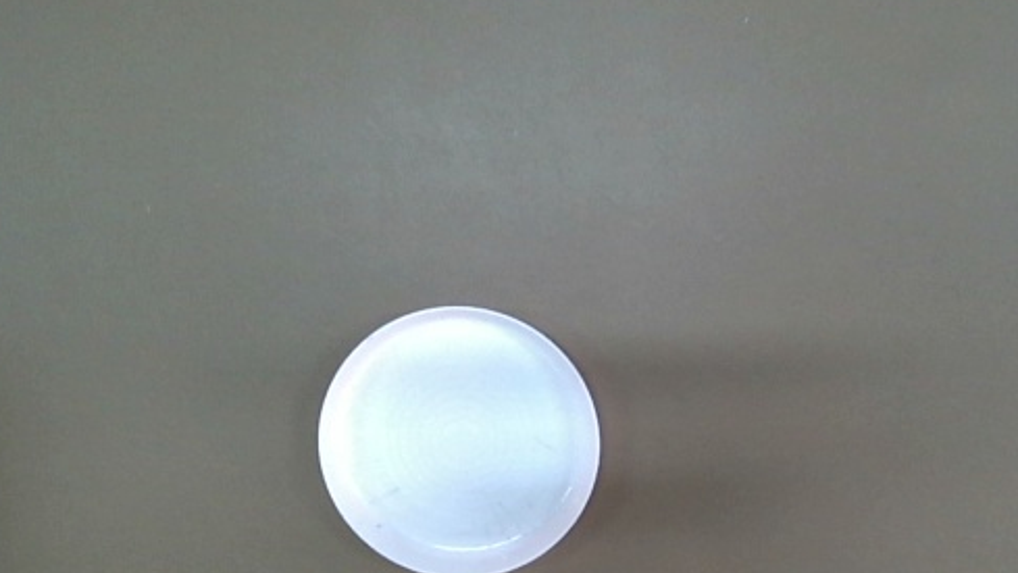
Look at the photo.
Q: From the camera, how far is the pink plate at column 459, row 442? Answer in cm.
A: The camera is 54.3 centimeters from the pink plate at column 459, row 442.
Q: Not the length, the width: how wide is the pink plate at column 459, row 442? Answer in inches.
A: That'd be about 7.3 inches.
